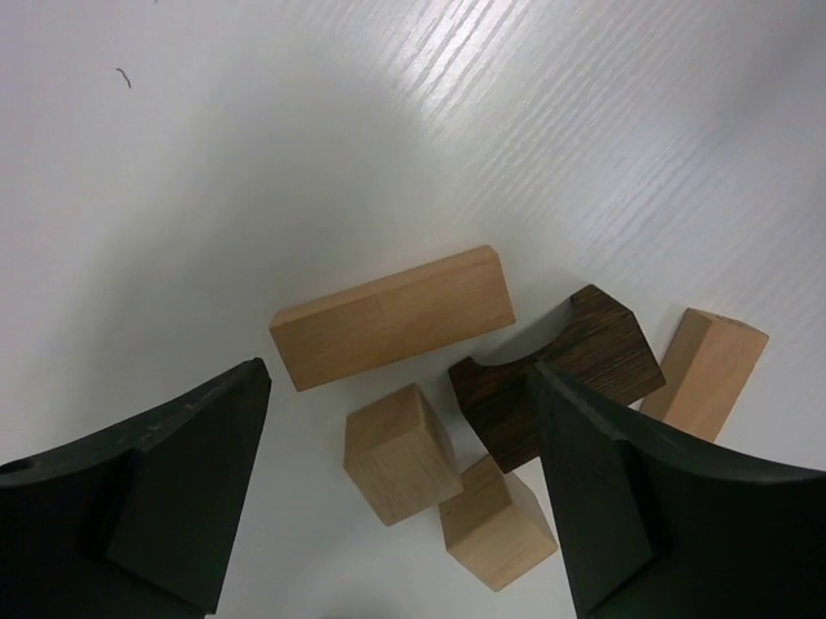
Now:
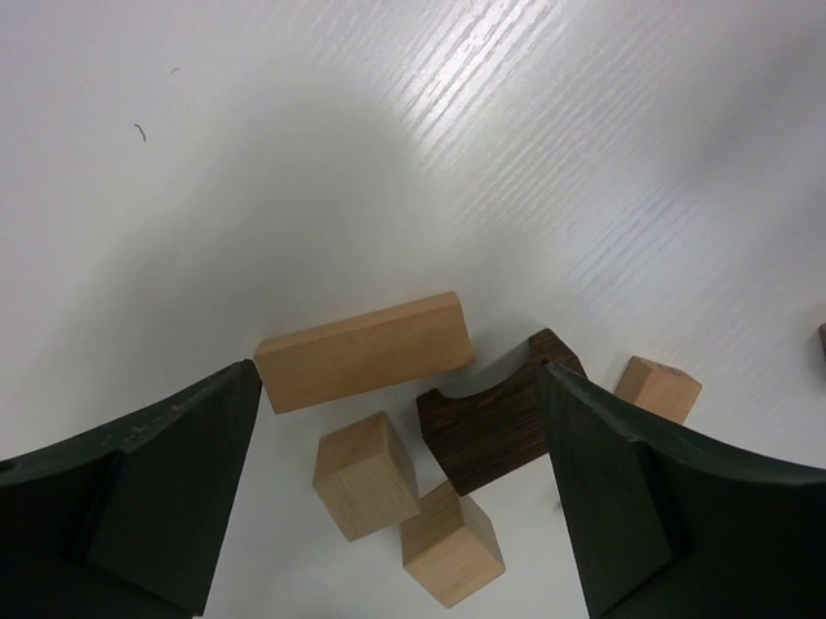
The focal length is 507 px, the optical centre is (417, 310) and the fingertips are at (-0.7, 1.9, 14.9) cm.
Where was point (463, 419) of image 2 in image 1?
[505, 388]
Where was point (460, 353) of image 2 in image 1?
[497, 315]
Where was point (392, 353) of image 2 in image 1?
[423, 318]
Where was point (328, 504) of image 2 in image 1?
[361, 487]
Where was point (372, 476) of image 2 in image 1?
[408, 453]
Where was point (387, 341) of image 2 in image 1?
[417, 304]
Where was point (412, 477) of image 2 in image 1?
[450, 453]
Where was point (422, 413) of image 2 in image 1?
[457, 384]
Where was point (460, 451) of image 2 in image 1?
[501, 425]
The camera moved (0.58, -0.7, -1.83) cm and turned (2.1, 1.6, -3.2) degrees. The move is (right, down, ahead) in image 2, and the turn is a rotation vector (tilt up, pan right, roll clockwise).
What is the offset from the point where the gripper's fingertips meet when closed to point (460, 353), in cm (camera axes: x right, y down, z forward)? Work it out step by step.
In image 1: (497, 315)
Lens distortion: small
Corrected for the turn = (497, 315) rotated by (-2.1, -1.6, 3.2) degrees = (482, 338)
Disparity in x = 482 - 460 = 22 px
Pixels from centre = 482 - 417 = 65 px
Depth = (focal length × move right - pixels from centre × move ahead) / disparity = (507 × 0.58 - 65 × (-1.83)) / 22 = (294.06 - (-118.95)) / 22 = 413.01 / 22 = 18.8 cm
Right of the camera = (x - centre x) × depth / focal length = (460 - 417) × 18.8 / 507 = 1.6 cm
Down from the camera = (y - centre y) × depth / focal length = (353 - 310) × 18.8 / 507 = 1.6 cm
Offset = (right, down, depth) - fingertips = (1.6, 1.6, 18.8) - (-0.7, 1.9, 14.9) = (2.3, -0.3, 3.9) cm
Is that point where the fingertips would close? no
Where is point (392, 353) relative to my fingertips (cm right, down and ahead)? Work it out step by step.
In image 1: (423, 318)
Lens distortion: small
Corrected for the turn = (423, 318) rotated by (-2.1, -1.6, 3.2) degrees = (408, 337)
Disparity in x = 408 - 392 = 16 px
Pixels from centre = 408 - 417 = -9 px
Depth = (focal length × move right - pixels from centre × move ahead) / disparity = (507 × 0.58 - (-9) × (-1.83)) / 16 = (294.06 - 16.47) / 16 = 277.59 / 16 = 17.3 cm
Right of the camera = (x - centre x) × depth / focal length = (392 - 417) × 17.3 / 507 = -0.9 cm
Down from the camera = (y - centre y) × depth / focal length = (353 - 310) × 17.3 / 507 = 1.5 cm
Offset = (right, down, depth) - fingertips = (-0.9, 1.5, 17.3) - (-0.7, 1.9, 14.9) = (-0.2, -0.4, 2.4) cm
Is that point where the fingertips would close? no
